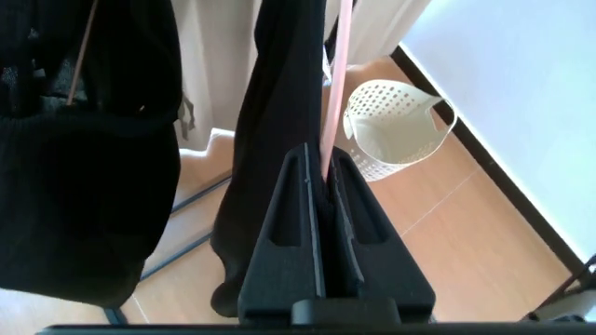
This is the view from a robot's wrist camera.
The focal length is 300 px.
Q1. Depth to point 183,262, please.
A1. around 1.15 m

Q2. How far is point 371,59 from point 183,262?
A2. around 1.31 m

Q3. Which one is closer to the lens, point 171,246 or point 484,99, in this image?
A3. point 171,246

Q4. Camera-to-point 371,59 range?
A4. around 1.58 m

Q5. Measure point 584,184 to point 451,314, straight line.
A5. around 0.75 m

Q6. How far apart, point to point, are point 484,99 and point 171,246?
A6. around 1.49 m

Q7. What depth does the camera see point 551,156 at?
A7. around 1.25 m

Q8. From this vantage point, how far off is point 584,184?
A8. around 1.20 m

